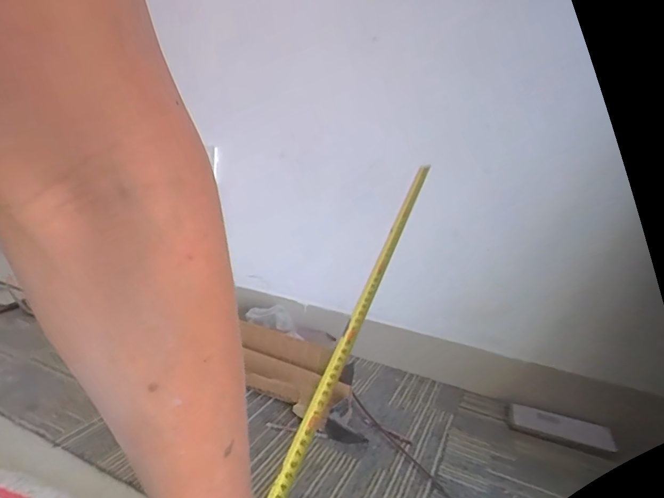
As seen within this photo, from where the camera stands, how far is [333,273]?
87.4 centimetres

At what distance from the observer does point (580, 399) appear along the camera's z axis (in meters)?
0.718

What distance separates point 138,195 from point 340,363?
1.075 feet

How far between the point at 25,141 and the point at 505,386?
2.667ft

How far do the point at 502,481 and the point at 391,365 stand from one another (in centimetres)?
32.3

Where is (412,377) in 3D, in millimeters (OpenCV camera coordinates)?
(156, 249, 820)

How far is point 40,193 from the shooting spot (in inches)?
6.10

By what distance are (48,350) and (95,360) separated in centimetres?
79.0

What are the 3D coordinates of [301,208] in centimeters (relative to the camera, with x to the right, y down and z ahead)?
(-6.5, -8.6, 90.2)

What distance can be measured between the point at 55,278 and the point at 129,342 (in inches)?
1.49

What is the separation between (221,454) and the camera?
0.730ft

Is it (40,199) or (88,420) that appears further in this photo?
(88,420)

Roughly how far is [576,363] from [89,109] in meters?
0.777

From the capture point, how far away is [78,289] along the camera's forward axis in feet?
0.554

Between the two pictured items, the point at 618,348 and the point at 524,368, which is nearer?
the point at 618,348

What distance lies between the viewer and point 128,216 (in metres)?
0.160

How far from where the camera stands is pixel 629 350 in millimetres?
638

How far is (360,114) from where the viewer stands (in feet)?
2.185

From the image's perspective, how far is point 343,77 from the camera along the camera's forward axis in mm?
656

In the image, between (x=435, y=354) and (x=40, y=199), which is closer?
(x=40, y=199)

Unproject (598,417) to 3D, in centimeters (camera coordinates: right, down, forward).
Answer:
(44.8, 28.3, 71.1)

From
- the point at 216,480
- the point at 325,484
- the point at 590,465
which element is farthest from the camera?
the point at 590,465

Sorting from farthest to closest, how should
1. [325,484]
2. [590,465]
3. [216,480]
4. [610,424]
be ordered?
[610,424] → [590,465] → [325,484] → [216,480]
